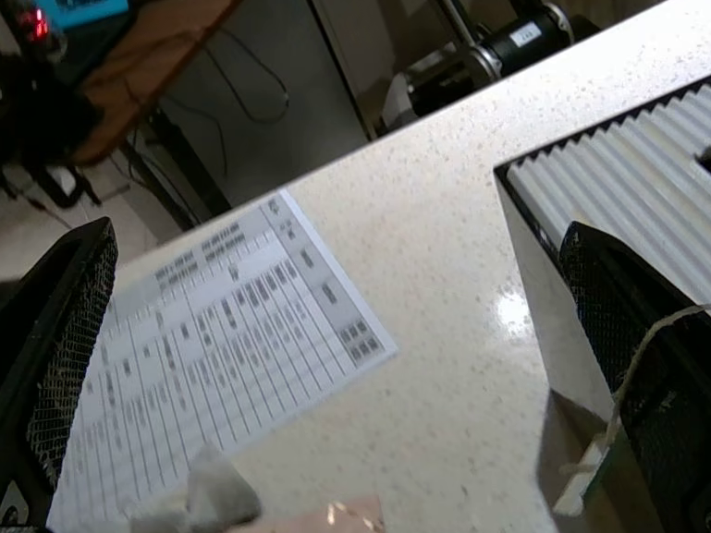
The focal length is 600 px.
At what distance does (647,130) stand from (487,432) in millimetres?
174

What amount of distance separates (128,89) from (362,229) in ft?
2.221

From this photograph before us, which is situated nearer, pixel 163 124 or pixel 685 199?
pixel 685 199

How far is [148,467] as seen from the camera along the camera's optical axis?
376 millimetres

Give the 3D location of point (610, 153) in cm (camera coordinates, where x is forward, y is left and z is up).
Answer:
(20.6, -8.2, 3.7)

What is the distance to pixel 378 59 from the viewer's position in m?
1.835

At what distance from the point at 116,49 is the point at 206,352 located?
34.94 inches

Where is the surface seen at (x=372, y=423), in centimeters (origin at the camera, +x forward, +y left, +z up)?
(34.5, -0.9, -8.9)

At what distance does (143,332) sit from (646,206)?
38.1 cm

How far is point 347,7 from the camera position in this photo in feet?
5.593

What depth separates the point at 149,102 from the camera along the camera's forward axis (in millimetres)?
897

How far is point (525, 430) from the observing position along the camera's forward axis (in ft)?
1.030

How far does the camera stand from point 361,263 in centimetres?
42.9

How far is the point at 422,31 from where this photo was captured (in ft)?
5.959

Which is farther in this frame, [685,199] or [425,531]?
[425,531]

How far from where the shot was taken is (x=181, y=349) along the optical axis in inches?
17.14

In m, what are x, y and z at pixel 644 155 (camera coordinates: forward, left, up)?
(0.199, -0.090, 0.035)

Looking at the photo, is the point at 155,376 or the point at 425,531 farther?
the point at 155,376

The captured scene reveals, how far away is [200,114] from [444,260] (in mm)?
1502

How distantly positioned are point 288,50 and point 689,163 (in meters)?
1.668

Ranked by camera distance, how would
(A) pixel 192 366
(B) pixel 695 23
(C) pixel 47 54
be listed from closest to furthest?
(A) pixel 192 366 < (B) pixel 695 23 < (C) pixel 47 54

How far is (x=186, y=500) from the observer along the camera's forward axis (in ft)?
1.097

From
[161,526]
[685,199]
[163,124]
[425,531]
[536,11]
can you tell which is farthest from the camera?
[163,124]
